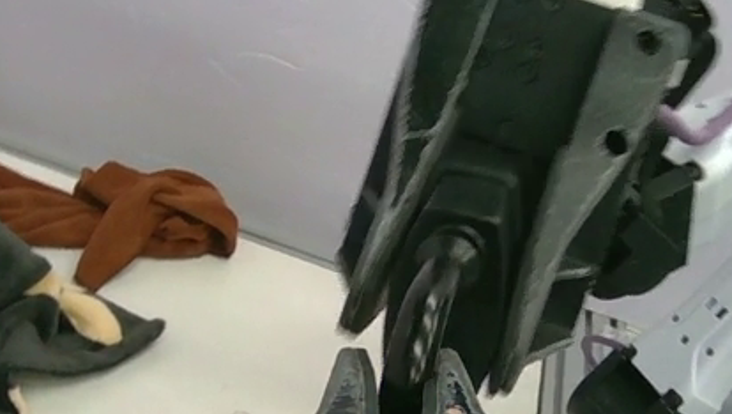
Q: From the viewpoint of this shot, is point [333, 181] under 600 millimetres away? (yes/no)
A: No
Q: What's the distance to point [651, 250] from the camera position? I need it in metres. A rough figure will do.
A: Roughly 0.34 metres from the viewpoint.
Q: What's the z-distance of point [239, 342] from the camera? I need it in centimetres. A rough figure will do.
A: Maybe 67 centimetres.
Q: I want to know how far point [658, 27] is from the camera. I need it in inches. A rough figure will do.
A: Point [658, 27] sits about 8 inches away.
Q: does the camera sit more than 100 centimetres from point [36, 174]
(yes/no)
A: No
